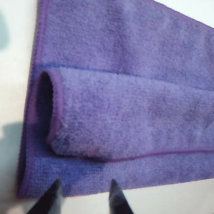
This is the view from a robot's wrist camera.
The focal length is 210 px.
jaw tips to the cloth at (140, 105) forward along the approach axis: 61 mm
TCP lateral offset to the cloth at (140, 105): right 32 mm
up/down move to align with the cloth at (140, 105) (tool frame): up 7 mm
